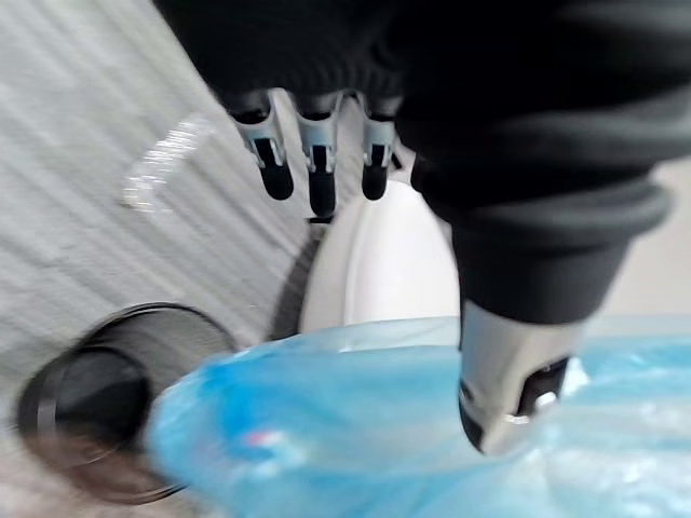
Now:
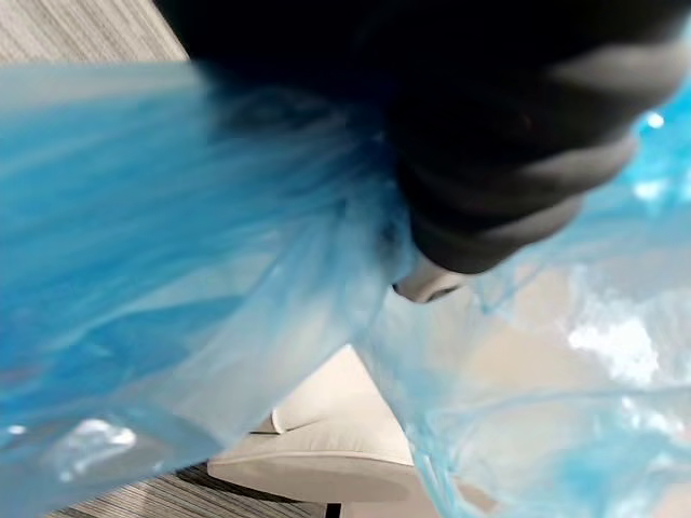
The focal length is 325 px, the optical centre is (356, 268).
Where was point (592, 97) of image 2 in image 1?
on the gripper
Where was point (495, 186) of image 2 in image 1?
on the gripper
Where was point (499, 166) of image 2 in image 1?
on the gripper
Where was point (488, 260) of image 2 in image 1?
on the gripper
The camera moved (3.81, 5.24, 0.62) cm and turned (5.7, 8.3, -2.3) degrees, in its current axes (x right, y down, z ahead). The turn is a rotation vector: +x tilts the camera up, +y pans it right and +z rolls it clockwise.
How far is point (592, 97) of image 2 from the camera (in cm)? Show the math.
Same point in image 1: it moves with the camera, so can't triangulate
Depth by eye ≈ 3.6 cm
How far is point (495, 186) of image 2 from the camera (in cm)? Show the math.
Same point in image 1: it moves with the camera, so can't triangulate
Depth by eye ≈ 4.5 cm
